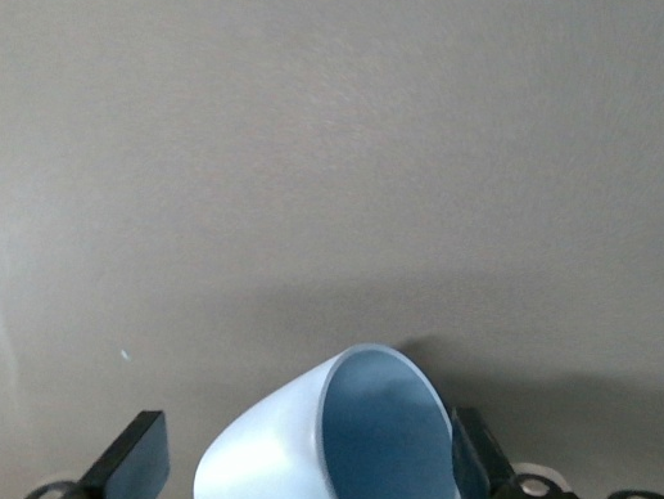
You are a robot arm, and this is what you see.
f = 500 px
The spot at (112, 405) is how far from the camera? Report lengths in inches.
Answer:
13.5 in
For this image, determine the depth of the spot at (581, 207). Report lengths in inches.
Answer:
6.9 in
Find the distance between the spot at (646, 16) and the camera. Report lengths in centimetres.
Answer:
15.6 cm
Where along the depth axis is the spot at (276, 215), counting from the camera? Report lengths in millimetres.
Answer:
244 mm
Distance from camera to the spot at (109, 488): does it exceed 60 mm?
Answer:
yes
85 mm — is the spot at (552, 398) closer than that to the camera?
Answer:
no
